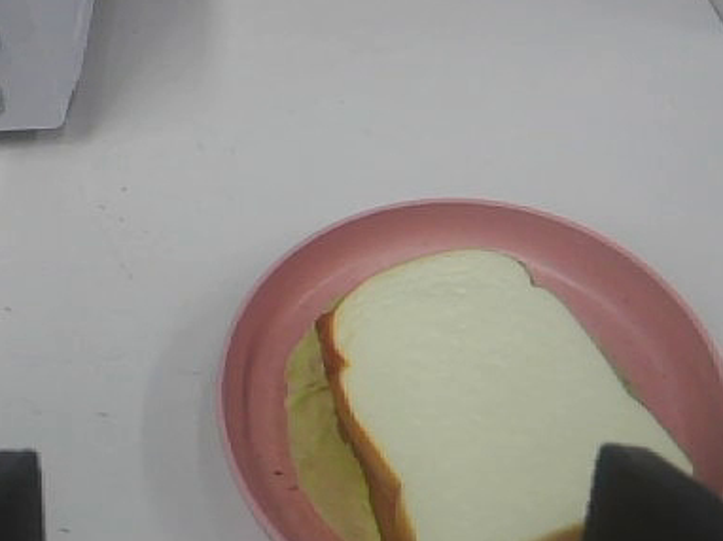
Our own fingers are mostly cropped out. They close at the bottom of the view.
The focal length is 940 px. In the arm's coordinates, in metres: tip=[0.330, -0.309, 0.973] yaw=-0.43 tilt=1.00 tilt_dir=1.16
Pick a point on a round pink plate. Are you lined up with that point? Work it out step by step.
Round pink plate: at (655, 316)
Going straight down, the gripper lands: below the image
Error right in the image: about 0.149 m
Error up in the image: about 0.184 m
Image right, in the arm's axes = (cos(yaw), sin(yaw)) = (cos(-0.43), sin(-0.43)) = (0.909, -0.417)
Image up, in the arm's axes = (-sin(yaw), cos(yaw)) = (0.417, 0.909)
Move = error right * image right + error up * image up = 0.149 * (0.909, -0.417) + 0.184 * (0.417, 0.909) = (0.212, 0.105) m
Goal = tip + move = (0.330, -0.309) + (0.212, 0.105) = (0.542, -0.204) m
Distance to move = sqrt(0.212^2 + 0.105^2) = 0.237 m
Lined up (within 0.02 m)? 0.237 >= 0.02, so no
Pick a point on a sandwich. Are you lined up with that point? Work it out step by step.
Sandwich: at (466, 401)
Going straight down, the gripper lands: below the image
Error right in the image: about 0.056 m
Error up in the image: about 0.125 m
Image right, in the arm's axes = (cos(yaw), sin(yaw)) = (cos(-0.43), sin(-0.43)) = (0.909, -0.417)
Image up, in the arm's axes = (-sin(yaw), cos(yaw)) = (0.417, 0.909)
Move = error right * image right + error up * image up = 0.056 * (0.909, -0.417) + 0.125 * (0.417, 0.909) = (0.103, 0.090) m
Goal = tip + move = (0.330, -0.309) + (0.103, 0.090) = (0.433, -0.219) m
Distance to move = sqrt(0.103^2 + 0.090^2) = 0.137 m
Lined up (within 0.02 m)? 0.137 >= 0.02, so no
